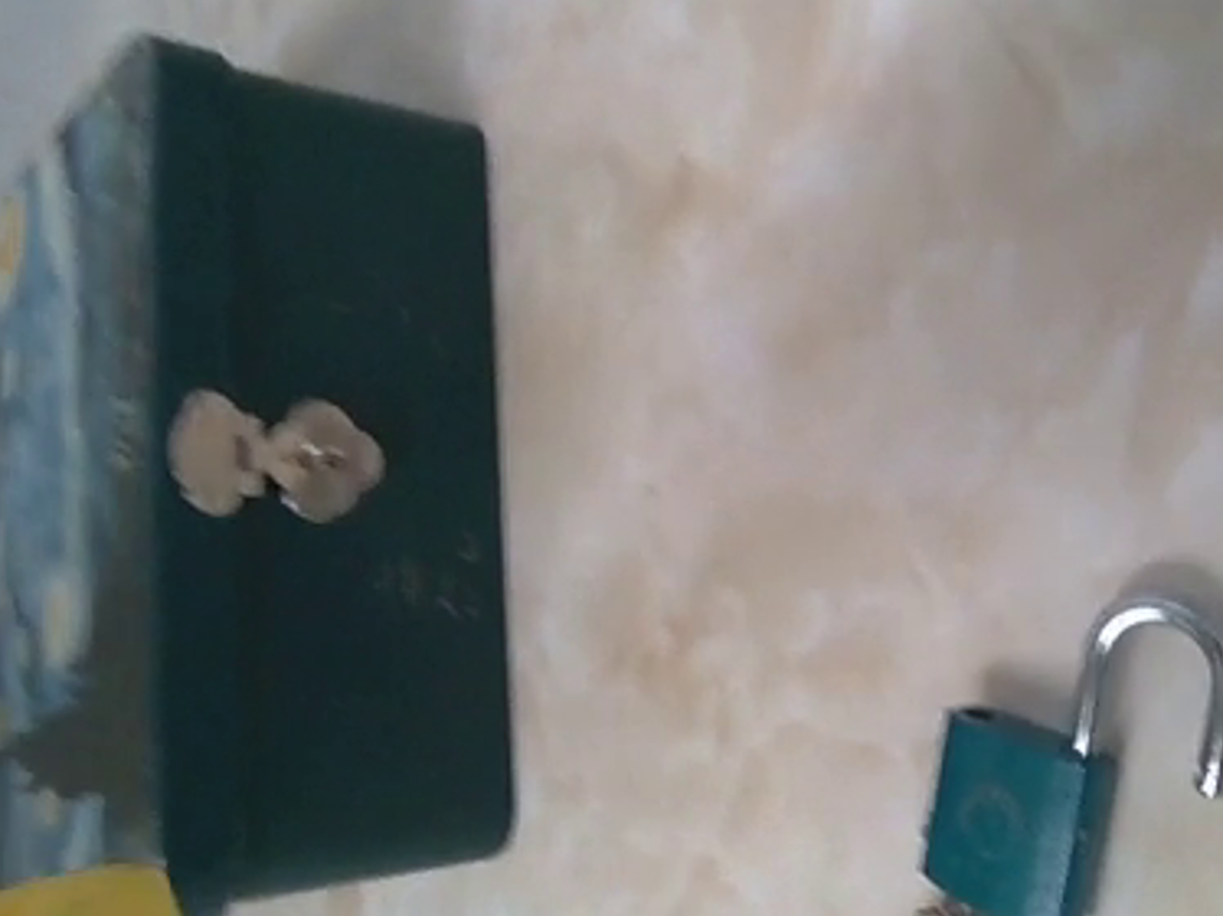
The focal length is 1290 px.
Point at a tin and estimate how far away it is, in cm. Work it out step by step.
Position in the image: (279, 534)
Endpoints: (250, 73), (250, 898)
Size in pixels = 898 − 73 = 825 px
True size ≈ 16.1 cm
Distance from the camera = focal length × true size / size in pixels = 1290 × 16.1 / 825 = 25.2 cm
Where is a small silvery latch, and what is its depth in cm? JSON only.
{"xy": [279, 456], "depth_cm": 24.9}
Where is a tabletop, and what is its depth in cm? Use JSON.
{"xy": [832, 40], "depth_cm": 21.8}
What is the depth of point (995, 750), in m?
0.17
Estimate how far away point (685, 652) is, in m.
0.24
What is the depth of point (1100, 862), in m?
0.17
